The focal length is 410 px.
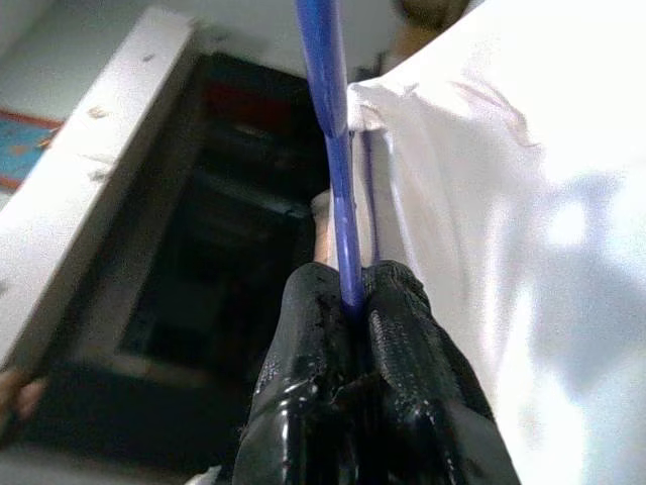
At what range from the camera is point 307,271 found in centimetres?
8.8

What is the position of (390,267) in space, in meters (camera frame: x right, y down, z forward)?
(0.014, 0.006, 0.085)

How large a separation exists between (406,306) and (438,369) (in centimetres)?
1.4

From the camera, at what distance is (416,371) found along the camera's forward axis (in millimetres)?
60

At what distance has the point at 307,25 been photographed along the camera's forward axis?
0.216 ft

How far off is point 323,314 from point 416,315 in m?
0.016

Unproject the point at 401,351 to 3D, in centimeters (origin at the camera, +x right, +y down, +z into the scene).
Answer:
(1.2, 1.7, 6.4)

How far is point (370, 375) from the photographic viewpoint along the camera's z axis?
0.211ft

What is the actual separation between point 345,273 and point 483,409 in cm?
3.4

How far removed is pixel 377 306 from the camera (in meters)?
0.074

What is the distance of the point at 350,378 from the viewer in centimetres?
6.3

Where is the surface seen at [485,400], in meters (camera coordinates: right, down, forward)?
(0.025, 0.025, 0.063)

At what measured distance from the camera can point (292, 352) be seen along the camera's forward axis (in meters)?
0.064

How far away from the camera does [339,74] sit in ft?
0.230

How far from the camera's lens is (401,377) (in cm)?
6.0
